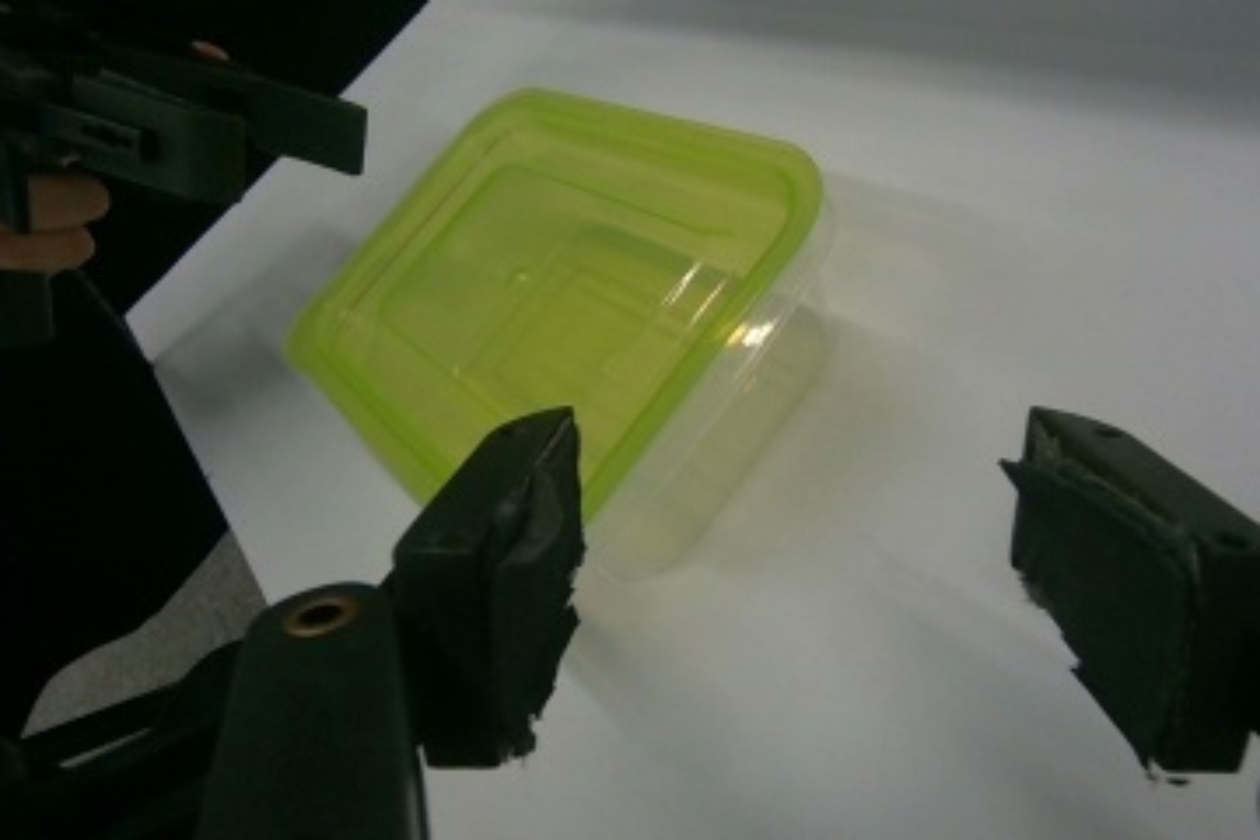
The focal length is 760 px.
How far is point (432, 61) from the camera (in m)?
0.41
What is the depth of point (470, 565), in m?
0.07
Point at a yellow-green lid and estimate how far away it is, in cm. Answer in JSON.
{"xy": [568, 204], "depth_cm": 22.3}
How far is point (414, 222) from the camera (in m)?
0.24
